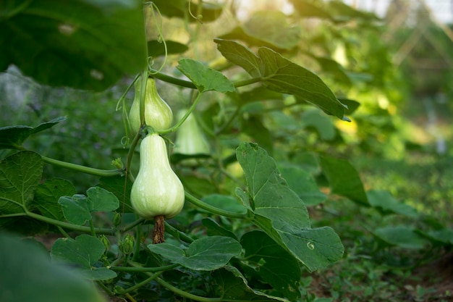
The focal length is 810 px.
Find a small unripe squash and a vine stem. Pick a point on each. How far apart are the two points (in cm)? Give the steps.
Small unripe squash: at (156, 182), depth ≈ 122.2 cm
Vine stem: at (193, 86), depth ≈ 138.0 cm
Difference across the image ≈ 16.4 cm
Depth difference = 138.0 - 122.2 = 15.8 cm
Distance = √(difference across the image² + depth difference²) = √(16.4² + 15.8²) = 22.8 cm
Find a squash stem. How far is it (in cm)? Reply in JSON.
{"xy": [82, 168], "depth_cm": 127.5}
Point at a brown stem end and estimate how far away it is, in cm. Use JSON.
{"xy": [158, 229], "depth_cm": 124.9}
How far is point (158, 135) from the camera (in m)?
1.27
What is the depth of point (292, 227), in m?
1.31
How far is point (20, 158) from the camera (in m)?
1.28
